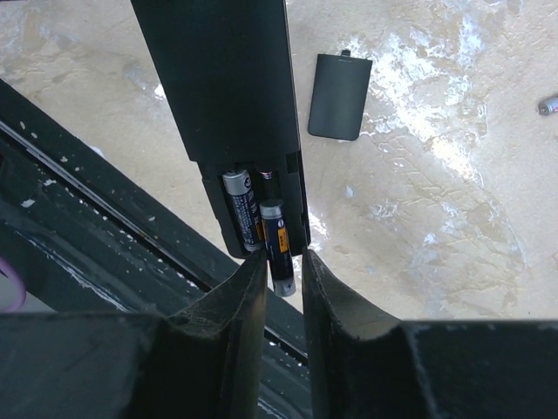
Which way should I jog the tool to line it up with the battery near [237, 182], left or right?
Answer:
Left.
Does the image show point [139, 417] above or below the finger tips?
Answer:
Below.
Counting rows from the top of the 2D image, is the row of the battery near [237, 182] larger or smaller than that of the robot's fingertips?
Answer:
Smaller.
